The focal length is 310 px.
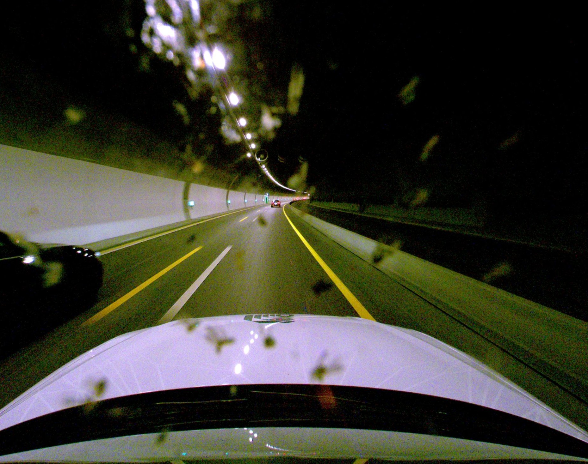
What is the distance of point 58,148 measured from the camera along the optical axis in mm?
8785

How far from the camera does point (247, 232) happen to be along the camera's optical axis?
14274 mm

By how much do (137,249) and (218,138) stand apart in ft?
50.0

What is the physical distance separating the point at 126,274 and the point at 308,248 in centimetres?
503

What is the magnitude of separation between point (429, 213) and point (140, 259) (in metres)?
17.2

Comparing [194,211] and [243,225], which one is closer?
[243,225]

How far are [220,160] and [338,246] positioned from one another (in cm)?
2229

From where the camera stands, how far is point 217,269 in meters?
6.76

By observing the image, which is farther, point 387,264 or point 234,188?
point 234,188

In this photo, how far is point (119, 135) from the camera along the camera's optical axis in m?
11.5

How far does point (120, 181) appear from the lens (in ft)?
43.3

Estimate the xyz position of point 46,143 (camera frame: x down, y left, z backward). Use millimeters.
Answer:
(-2582, 7381, -8245)

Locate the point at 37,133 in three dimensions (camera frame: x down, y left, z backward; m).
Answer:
(-2.71, 7.26, -7.77)

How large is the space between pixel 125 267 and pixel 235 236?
19.1ft

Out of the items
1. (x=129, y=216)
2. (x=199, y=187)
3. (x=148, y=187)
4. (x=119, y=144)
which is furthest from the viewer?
(x=199, y=187)

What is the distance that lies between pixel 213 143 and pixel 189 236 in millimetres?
12438

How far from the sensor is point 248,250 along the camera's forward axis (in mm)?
9161

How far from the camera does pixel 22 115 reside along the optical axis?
22.9ft

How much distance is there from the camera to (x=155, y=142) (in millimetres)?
14721

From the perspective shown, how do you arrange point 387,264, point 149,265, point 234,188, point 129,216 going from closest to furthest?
point 387,264 → point 149,265 → point 129,216 → point 234,188

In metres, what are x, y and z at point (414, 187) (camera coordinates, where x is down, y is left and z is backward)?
(-3.08, -8.19, -21.92)

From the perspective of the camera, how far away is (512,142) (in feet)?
41.5

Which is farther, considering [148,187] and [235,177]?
[235,177]
